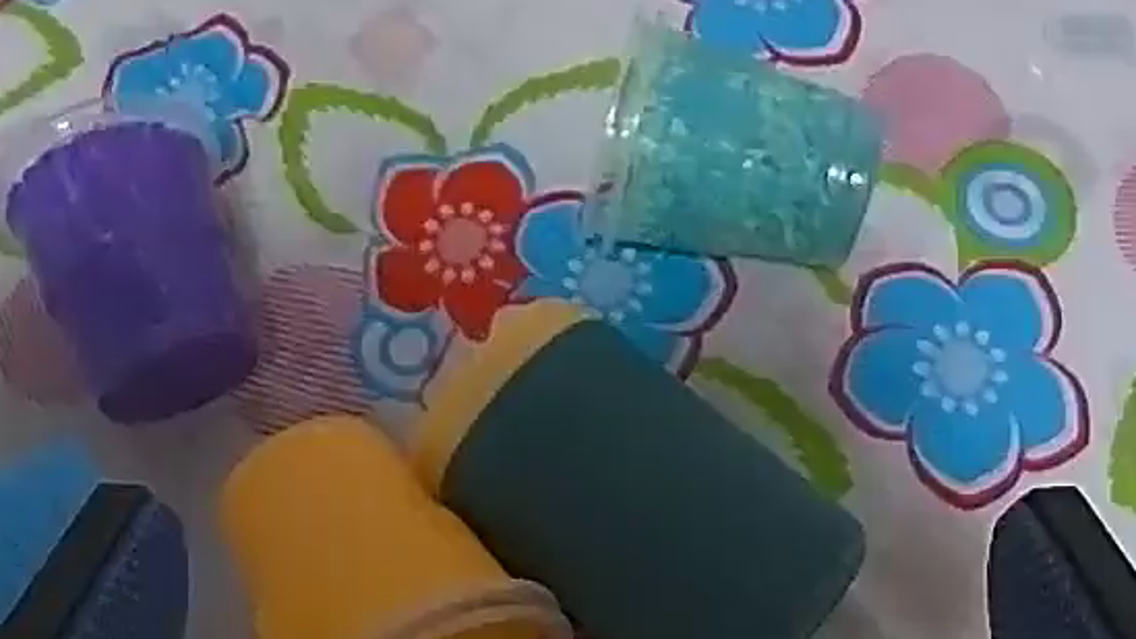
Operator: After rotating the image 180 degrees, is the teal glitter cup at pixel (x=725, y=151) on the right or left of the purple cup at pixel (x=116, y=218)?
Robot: left
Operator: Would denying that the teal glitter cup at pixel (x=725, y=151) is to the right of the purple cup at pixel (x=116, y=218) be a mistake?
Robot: yes
